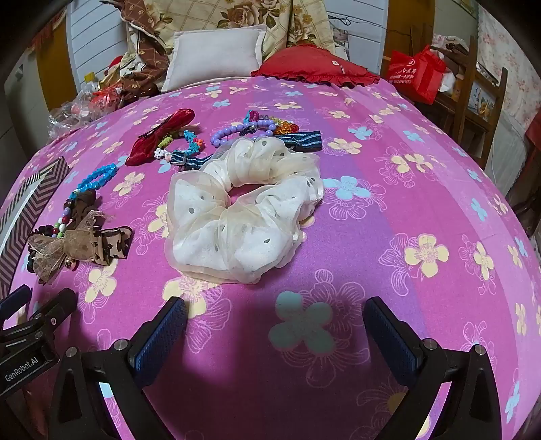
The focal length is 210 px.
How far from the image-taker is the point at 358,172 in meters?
0.188

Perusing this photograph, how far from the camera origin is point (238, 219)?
0.114 metres

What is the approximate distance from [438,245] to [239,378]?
0.580 ft

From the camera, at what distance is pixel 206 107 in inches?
12.40

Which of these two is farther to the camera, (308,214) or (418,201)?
(418,201)

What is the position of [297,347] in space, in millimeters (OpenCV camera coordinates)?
(13, 57, 100)

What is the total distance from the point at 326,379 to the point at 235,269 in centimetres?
7.7

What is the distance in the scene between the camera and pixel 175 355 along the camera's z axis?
0.095 m

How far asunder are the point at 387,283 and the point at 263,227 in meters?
0.088

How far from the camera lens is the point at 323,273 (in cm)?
12.5

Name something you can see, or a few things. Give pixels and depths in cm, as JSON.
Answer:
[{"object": "cream dotted scrunchie", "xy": [243, 210], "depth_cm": 11.7}]

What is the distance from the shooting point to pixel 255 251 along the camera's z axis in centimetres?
10.4

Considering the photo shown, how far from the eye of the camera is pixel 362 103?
1.104 feet

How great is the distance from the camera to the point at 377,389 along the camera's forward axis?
3.20 inches

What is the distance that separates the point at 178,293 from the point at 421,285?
0.163m

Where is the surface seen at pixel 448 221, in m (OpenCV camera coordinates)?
(0.174, -0.018, 0.151)
